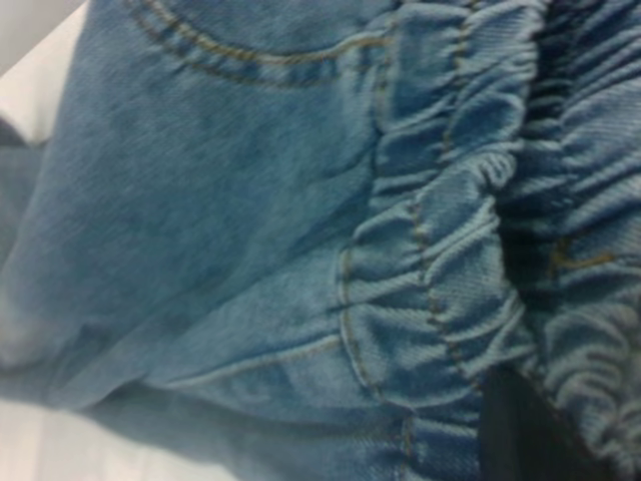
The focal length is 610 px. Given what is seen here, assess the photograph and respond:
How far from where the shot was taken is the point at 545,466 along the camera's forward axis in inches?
3.24

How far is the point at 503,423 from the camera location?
96mm
